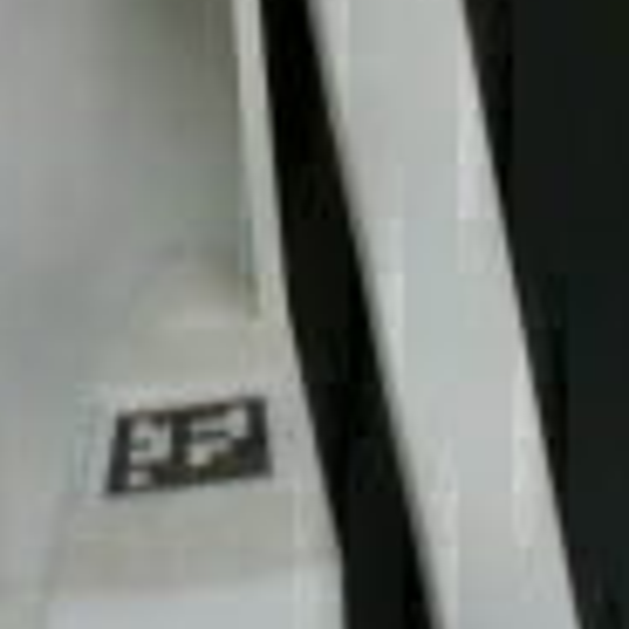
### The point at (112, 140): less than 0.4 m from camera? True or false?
true

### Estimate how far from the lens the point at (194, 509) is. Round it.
approx. 12 cm

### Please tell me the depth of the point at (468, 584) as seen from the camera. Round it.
approx. 18 cm

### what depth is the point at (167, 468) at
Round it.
approx. 13 cm

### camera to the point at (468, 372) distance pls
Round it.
approx. 17 cm

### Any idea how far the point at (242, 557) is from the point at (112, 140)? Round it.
approx. 9 cm

